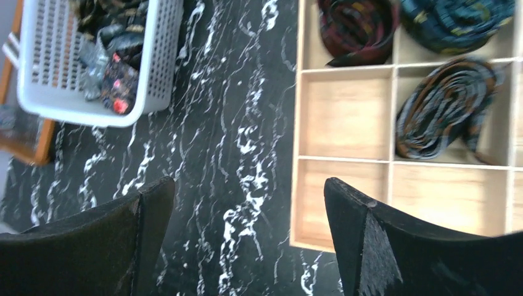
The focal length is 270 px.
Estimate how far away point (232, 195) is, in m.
0.42
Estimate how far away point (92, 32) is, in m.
0.46
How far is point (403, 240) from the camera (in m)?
0.07
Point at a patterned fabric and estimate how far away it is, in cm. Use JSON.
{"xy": [358, 21], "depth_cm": 30.1}
